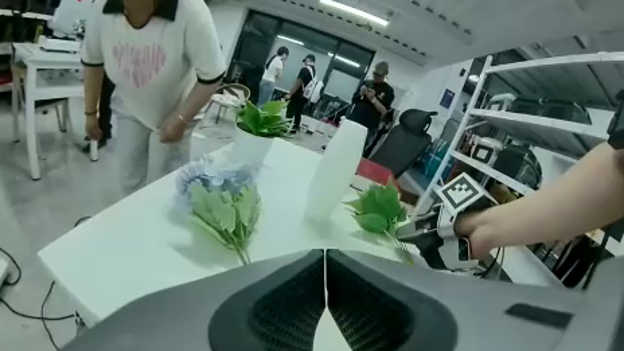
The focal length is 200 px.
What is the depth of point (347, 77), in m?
4.633
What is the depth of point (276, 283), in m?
0.067
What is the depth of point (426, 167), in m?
4.326
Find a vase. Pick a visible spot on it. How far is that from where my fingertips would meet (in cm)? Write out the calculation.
Where the fingertips would meet: pixel (334, 244), depth ≈ 11.0 cm
Vase: pixel (338, 166), depth ≈ 36.7 cm
Forward = object depth - fingertip depth = 36.7 - 11.0 = 25.7 cm
Right of the fingertips ≈ 2.4 cm
Down from the fingertips ≈ -2.6 cm
Straight-line distance = √(forward² + right² + down²) = √(25.7² + 2.4² + (-2.6)²) = 25.9 cm
